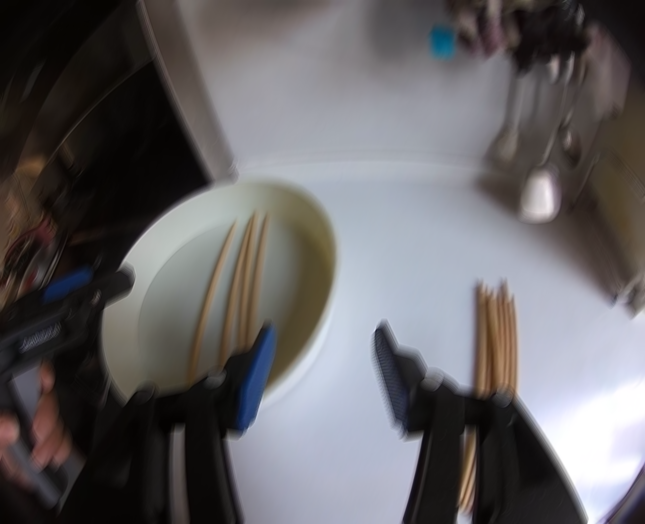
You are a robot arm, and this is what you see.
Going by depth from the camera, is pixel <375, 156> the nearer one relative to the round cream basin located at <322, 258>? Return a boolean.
False

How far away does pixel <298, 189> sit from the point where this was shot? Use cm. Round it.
Approx. 25 cm.

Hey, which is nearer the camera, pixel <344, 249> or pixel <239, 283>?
Pixel <239, 283>.

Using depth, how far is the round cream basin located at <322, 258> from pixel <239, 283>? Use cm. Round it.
Approx. 10 cm.

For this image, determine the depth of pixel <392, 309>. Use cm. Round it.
Approx. 25 cm.

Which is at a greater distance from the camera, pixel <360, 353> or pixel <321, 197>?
Pixel <321, 197>.

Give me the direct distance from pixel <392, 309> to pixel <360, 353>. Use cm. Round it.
Approx. 6 cm.

